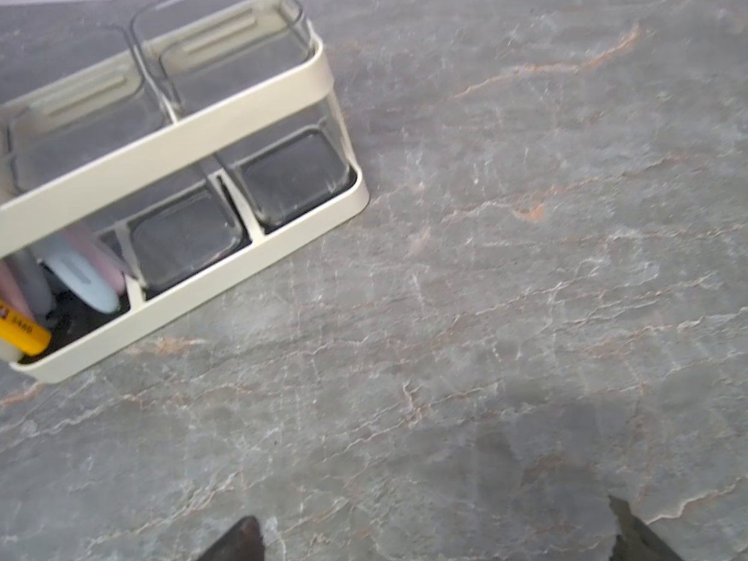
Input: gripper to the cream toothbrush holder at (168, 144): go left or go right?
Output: That's left.
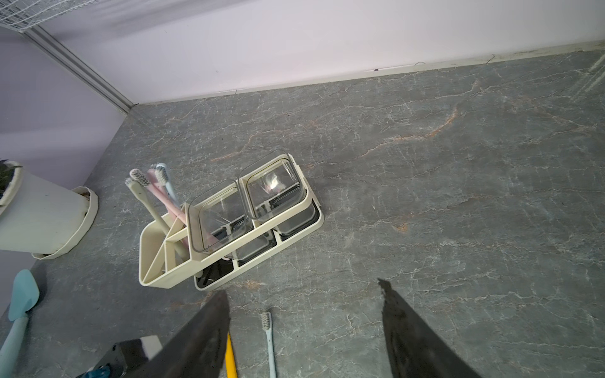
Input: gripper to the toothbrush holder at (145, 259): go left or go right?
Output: That's left.
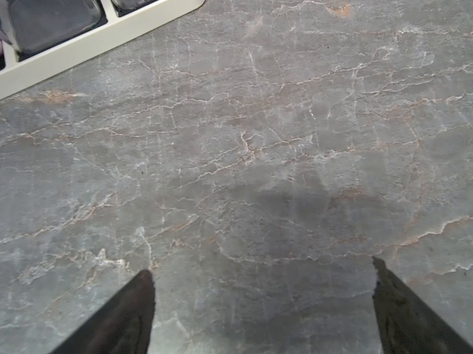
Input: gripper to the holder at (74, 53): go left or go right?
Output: That's left.
